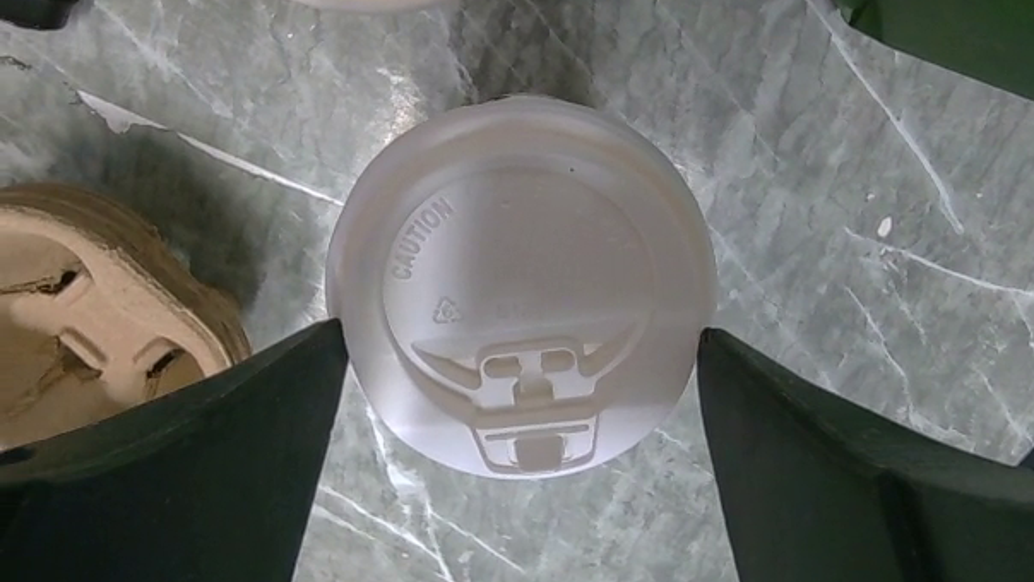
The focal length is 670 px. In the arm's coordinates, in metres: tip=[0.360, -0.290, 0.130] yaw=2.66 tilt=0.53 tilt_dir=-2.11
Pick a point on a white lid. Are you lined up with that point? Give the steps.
White lid: pixel (522, 262)
Going straight down, the gripper lands at: (518, 338)
Offset right in the image ≈ 0.001 m
Offset up in the image ≈ 0.019 m
Image right, in the arm's axes = (cos(yaw), sin(yaw)) = (cos(2.66), sin(2.66)) = (-0.886, 0.463)
Image up, in the arm's axes = (-sin(yaw), cos(yaw)) = (-0.463, -0.886)
Move = offset right * image right + offset up * image up = 0.001 * (-0.886, 0.463) + 0.019 * (-0.463, -0.886) = (-0.010, -0.016) m
Goal = tip + move = (0.360, -0.290) + (-0.010, -0.016) = (0.350, -0.306) m
Length of the move = sqrt((-0.010)^2 + (-0.016)^2) = 0.019 m
Lined up (within 0.02 m)? 0.019 < 0.02, so yes
